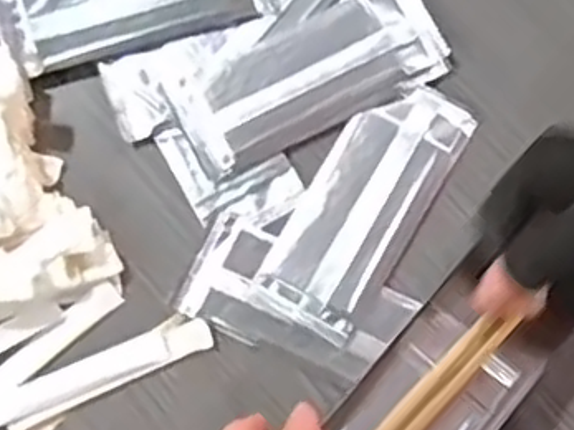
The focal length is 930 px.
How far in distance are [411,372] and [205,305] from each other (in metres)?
0.09

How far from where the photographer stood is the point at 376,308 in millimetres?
406

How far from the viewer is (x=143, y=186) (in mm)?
421

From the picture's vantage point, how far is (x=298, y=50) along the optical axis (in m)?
0.43

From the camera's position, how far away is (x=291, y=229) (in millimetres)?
412

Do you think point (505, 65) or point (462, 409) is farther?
point (505, 65)

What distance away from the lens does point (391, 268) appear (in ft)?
1.35

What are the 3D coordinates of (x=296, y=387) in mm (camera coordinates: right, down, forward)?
(4, 73, 395)

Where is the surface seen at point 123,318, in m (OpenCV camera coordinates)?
(-0.070, 0.045, 0.407)

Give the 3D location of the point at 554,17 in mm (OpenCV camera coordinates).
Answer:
(126, -93, 430)

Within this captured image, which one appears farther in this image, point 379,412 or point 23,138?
point 23,138

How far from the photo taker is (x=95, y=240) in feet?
1.33

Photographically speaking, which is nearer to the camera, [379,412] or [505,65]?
[379,412]

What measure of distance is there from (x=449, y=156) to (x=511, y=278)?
0.269 feet

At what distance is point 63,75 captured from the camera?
439mm

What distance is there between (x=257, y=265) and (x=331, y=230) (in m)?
0.04

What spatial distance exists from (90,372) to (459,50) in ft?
0.72

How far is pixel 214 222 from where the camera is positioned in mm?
415

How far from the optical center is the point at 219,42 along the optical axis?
1.417 feet

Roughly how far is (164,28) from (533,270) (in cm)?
20.2

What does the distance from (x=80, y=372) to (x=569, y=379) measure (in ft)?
0.68
